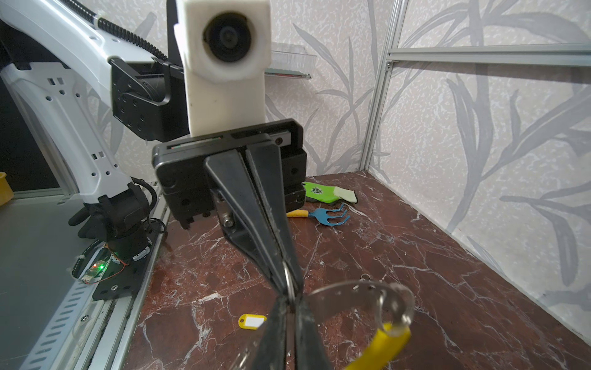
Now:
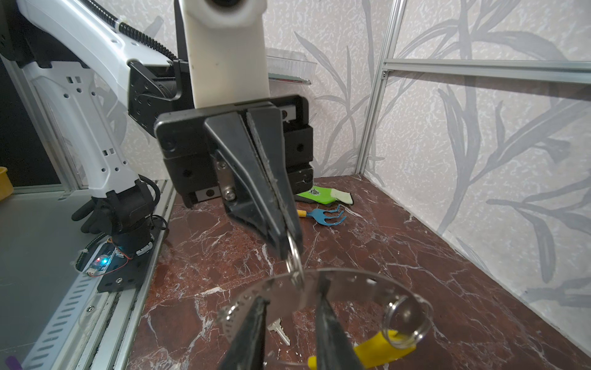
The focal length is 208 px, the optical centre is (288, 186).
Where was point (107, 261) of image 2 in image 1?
[104, 267]
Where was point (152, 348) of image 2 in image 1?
[147, 360]
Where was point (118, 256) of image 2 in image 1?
[115, 262]
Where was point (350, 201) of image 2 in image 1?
[354, 199]
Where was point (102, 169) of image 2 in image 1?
[93, 174]
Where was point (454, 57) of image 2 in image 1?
[464, 44]
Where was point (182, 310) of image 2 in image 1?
[179, 318]
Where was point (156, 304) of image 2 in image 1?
[152, 312]
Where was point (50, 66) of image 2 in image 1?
[29, 67]
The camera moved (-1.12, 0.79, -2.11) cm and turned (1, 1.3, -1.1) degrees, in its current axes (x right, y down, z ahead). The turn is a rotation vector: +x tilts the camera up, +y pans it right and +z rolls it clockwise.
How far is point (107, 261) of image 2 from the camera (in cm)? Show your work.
In image 1: (104, 267)
Lens distortion: small
Without the rotation = (104, 267) rotated by (-1, -1.3, 1.1) degrees = (92, 269)
Disparity in x = 92 - 107 = -15 px
Pixels from centre = 92 - 288 = -196 px
Depth = (focal length * move right - pixels from centre * move ahead) / disparity = (208 * (-1.12) - (-196) * (-2.11)) / (-15) = (-232.96 - 413.56) / (-15) = -646.52 / (-15) = 43.1 cm
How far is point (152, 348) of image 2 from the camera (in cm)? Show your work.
In image 1: (147, 360)
Lens distortion: small, but non-square pixels can throw off triangulation
Depth ≈ 31.2 cm
